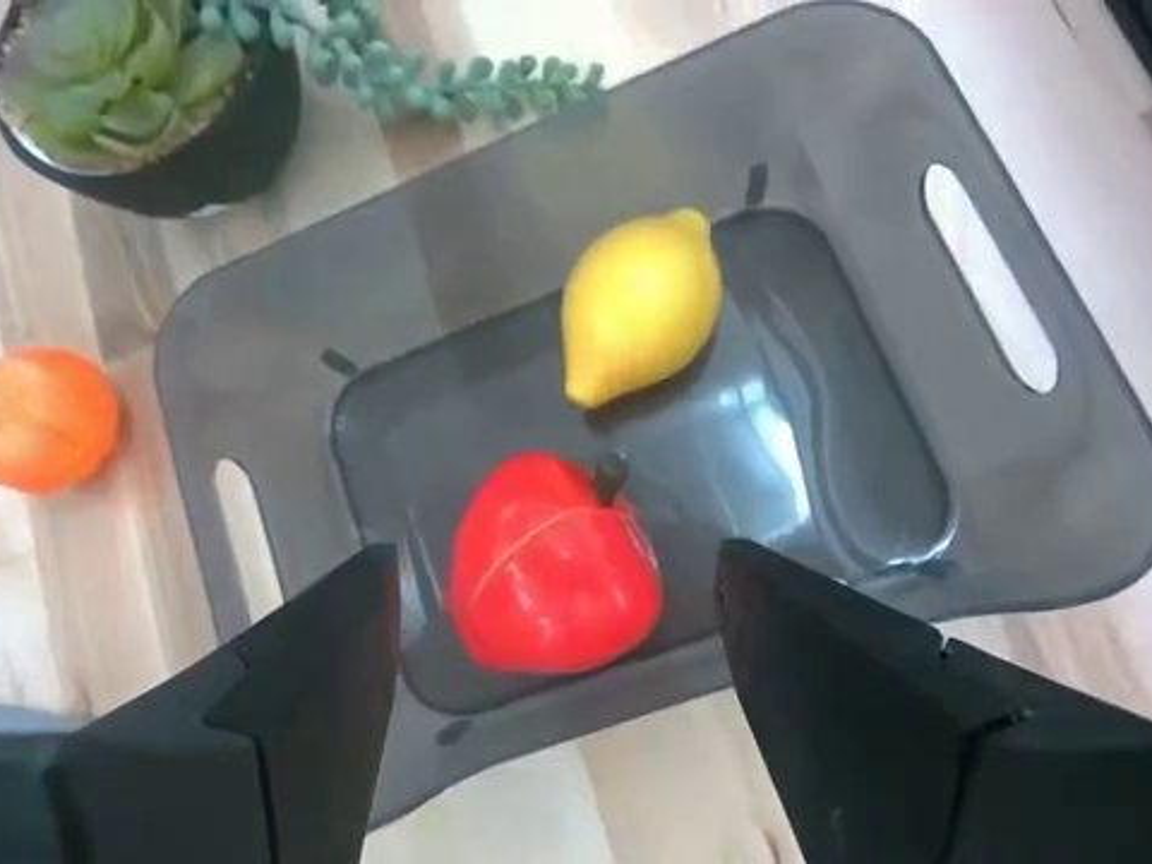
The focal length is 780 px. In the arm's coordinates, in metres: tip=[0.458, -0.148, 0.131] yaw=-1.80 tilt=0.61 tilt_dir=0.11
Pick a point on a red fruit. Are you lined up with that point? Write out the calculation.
Red fruit: at (553, 558)
Where the gripper would land if it went straight down: (607, 583)
Gap right in the picture ≈ -0.013 m
Gap up in the picture ≈ 0.006 m
Picture right, in the arm's axes = (cos(yaw), sin(yaw)) = (cos(-1.80), sin(-1.80)) = (-0.227, -0.974)
Picture up, in the arm's axes = (-sin(yaw), cos(yaw)) = (0.974, -0.227)
Move = gap right * picture right + gap up * picture up = -0.013 * (-0.227, -0.974) + 0.006 * (0.974, -0.227) = (0.009, 0.011) m
Goal = tip + move = (0.458, -0.148) + (0.009, 0.011) = (0.467, -0.137) m
Distance to move = sqrt(0.009^2 + 0.011^2) = 0.014 m
Lined up (within 0.02 m)? 0.014 < 0.02, so yes
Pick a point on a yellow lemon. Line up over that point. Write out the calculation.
Yellow lemon: at (644, 306)
Where the gripper would land if it went straight down: (607, 583)
Gap right in the picture ≈ 0.011 m
Gap up in the picture ≈ 0.075 m
Picture right, in the arm's axes = (cos(yaw), sin(yaw)) = (cos(-1.80), sin(-1.80)) = (-0.227, -0.974)
Picture up, in the arm's axes = (-sin(yaw), cos(yaw)) = (0.974, -0.227)
Move = gap right * picture right + gap up * picture up = 0.011 * (-0.227, -0.974) + 0.075 * (0.974, -0.227) = (0.071, -0.028) m
Goal = tip + move = (0.458, -0.148) + (0.071, -0.028) = (0.529, -0.176) m
Distance to move = sqrt(0.071^2 + (-0.028)^2) = 0.076 m
Lined up to begin with (within 0.02 m)? 0.076 >= 0.02, so no
